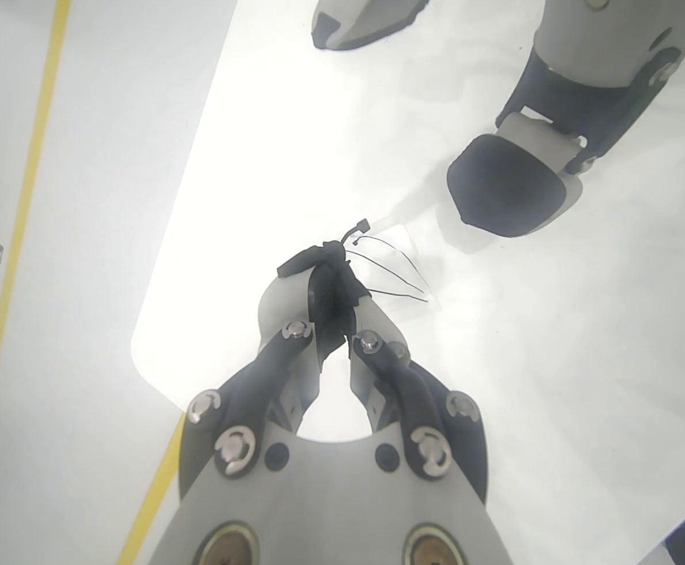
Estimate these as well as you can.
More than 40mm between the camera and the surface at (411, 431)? yes
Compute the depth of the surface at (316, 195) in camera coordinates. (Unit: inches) about 11.2in
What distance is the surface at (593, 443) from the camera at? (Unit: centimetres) about 24.3cm
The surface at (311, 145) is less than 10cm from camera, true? no
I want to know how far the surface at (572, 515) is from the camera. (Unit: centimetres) about 25.4cm
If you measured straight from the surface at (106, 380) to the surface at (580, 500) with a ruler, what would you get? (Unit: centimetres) about 192.6cm
